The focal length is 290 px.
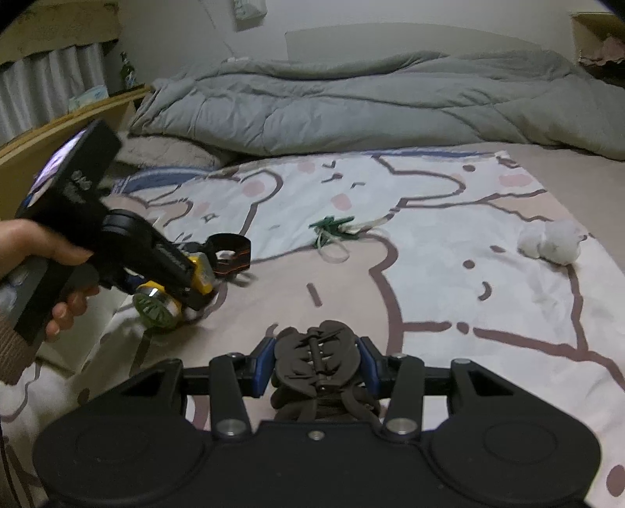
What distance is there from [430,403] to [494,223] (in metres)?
0.272

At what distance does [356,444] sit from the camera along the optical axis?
51mm

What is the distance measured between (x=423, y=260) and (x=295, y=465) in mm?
281

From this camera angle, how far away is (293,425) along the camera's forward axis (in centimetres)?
5.7

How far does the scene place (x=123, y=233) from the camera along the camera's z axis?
0.155 metres

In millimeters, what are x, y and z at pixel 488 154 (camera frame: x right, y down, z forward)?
(339, -233, 476)

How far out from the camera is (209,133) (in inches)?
26.37

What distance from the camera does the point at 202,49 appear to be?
966 millimetres

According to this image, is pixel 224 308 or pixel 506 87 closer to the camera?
pixel 224 308

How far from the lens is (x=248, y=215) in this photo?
0.437 metres

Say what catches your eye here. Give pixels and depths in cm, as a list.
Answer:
- cartoon-print bedsheet [449, 273]: 27.4 cm

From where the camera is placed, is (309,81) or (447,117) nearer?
(447,117)

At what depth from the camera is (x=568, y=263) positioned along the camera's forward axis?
9.36 inches

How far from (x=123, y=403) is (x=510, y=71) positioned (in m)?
1.221

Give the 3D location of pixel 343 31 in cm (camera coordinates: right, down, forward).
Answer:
(10.2, -98.1, 88.9)

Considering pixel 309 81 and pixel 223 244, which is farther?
pixel 309 81

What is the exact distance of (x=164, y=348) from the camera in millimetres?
244

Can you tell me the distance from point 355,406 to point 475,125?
771 millimetres
